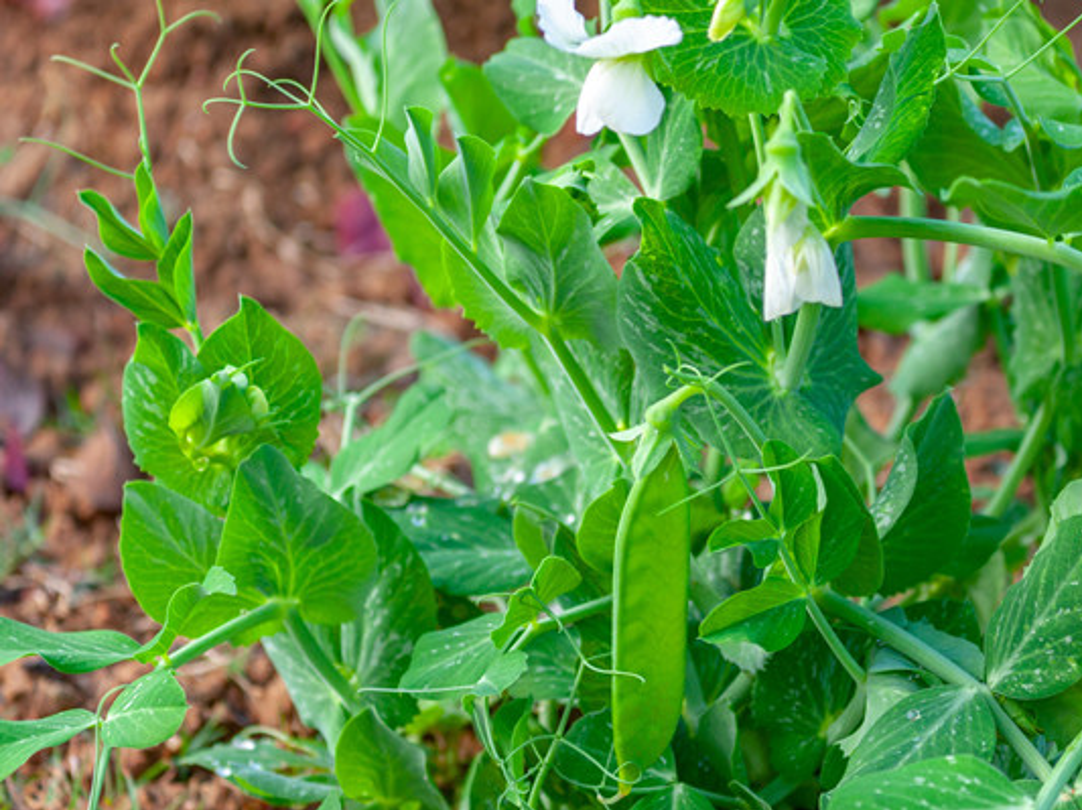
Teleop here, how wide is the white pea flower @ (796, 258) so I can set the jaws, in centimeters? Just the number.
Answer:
1.4
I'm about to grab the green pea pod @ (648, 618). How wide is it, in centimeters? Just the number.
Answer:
1.6
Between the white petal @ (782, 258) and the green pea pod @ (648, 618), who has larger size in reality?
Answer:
green pea pod
